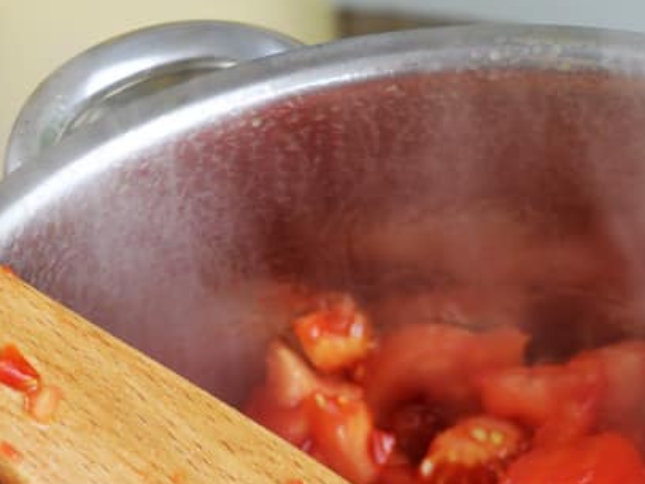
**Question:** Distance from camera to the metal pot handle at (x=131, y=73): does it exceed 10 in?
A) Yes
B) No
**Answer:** A) Yes

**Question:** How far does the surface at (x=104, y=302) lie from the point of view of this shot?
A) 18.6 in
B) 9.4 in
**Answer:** A) 18.6 in

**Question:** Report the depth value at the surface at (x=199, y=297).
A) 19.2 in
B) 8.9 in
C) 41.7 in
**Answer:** A) 19.2 in

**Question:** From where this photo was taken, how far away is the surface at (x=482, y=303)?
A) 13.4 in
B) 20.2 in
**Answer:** B) 20.2 in

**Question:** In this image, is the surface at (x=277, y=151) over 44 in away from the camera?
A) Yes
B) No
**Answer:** B) No

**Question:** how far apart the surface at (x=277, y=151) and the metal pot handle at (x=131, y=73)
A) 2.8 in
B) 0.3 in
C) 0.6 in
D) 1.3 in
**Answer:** D) 1.3 in

